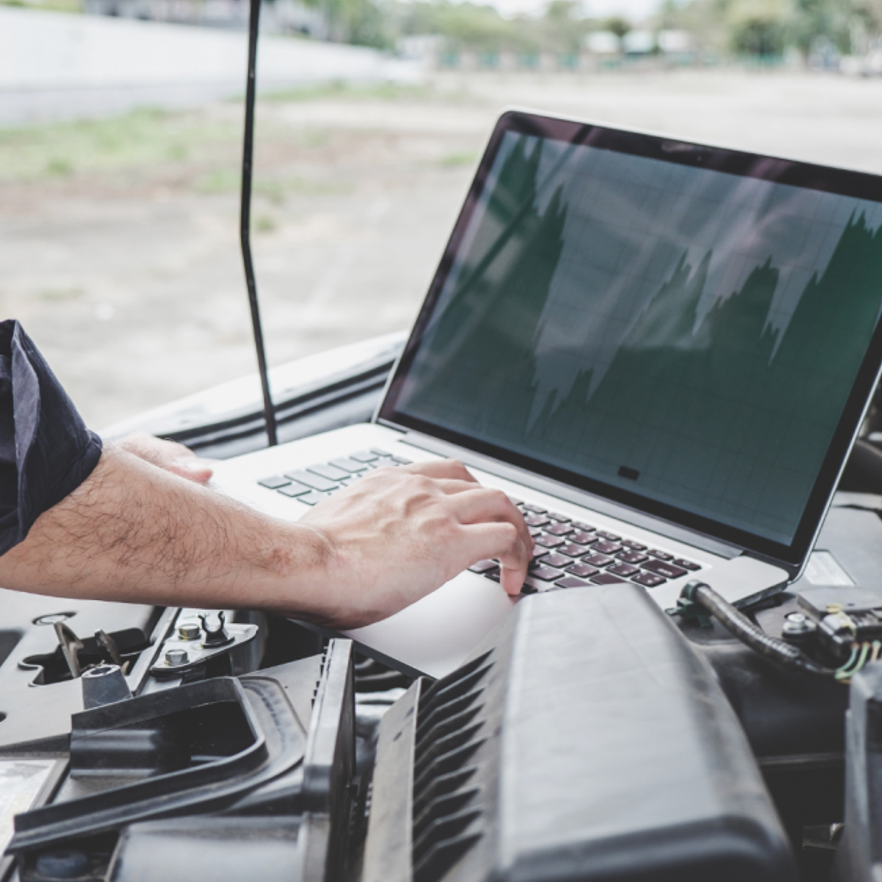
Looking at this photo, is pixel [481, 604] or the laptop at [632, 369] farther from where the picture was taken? laptop at [632, 369]
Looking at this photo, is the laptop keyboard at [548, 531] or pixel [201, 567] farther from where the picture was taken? laptop keyboard at [548, 531]
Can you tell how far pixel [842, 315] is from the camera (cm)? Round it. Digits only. 81
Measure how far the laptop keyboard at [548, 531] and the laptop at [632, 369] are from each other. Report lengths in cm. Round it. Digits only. 11
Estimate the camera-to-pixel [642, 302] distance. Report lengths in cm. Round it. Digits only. 89
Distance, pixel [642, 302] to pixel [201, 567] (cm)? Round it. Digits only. 35
